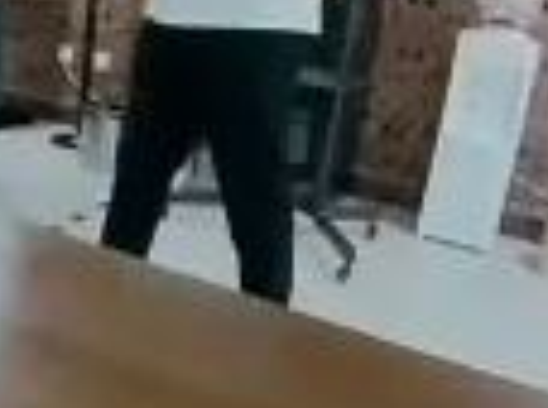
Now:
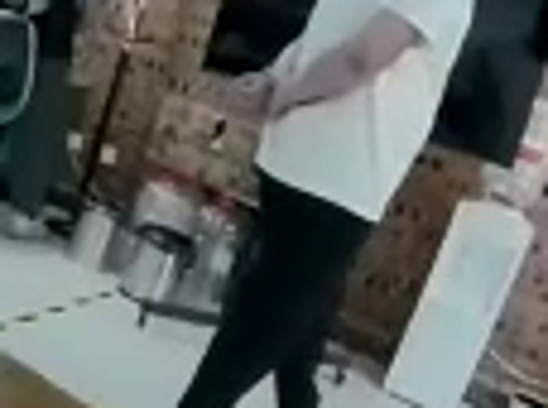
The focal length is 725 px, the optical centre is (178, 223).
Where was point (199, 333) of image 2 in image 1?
[215, 214]
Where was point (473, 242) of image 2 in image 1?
[480, 71]
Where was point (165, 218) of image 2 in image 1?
hidden
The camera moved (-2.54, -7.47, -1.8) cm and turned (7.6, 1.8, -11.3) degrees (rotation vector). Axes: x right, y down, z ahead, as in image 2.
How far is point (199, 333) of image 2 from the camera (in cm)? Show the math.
Match in image 1: (215, 214)
Lens distortion: small
Without the rotation = (215, 214) rotated by (-7.6, -1.8, 11.3) degrees = (184, 315)
Parallax in y = 315 - 333 = -18 px
Pixels from centre = 315 - 223 = 92 px
Depth = (focal length * move down - pixels from centre * move ahead) / parallax = (725 * (-7.47) - 92 * (-1.8)) / (-18) = (-5415.75 - (-165.6)) / (-18) = -5250.15 / (-18) = 291.7 cm
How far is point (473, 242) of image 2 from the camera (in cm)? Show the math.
Match in image 1: (480, 71)
Lens distortion: too large to triangulate
Depth by eye: about 271.6 cm
